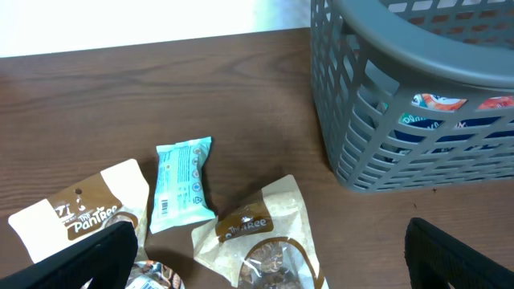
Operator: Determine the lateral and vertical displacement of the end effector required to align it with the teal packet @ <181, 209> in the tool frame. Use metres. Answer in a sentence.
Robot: The in-plane displacement from the gripper axis to the teal packet @ <181, 209> amounts to 0.100m to the left and 0.150m down.
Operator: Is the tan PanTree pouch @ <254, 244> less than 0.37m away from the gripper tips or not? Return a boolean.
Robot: True
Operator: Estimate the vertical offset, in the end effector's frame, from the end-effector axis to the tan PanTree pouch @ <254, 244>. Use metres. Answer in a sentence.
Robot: For the arm to point straight at the tan PanTree pouch @ <254, 244>, its up/down shift in the gripper's own frame is 0.158m down.
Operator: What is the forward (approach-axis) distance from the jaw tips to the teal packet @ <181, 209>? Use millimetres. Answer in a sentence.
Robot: Depth-wise, along the approach, the teal packet @ <181, 209> lies in front of the fingers by 194mm.
